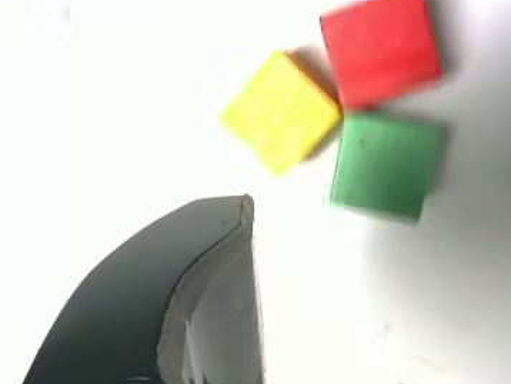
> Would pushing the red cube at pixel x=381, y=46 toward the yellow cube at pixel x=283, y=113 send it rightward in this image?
no
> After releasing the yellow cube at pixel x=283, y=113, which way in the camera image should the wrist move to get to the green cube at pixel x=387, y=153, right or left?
right
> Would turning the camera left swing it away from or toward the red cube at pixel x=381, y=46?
away from
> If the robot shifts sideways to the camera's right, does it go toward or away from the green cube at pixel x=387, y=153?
toward
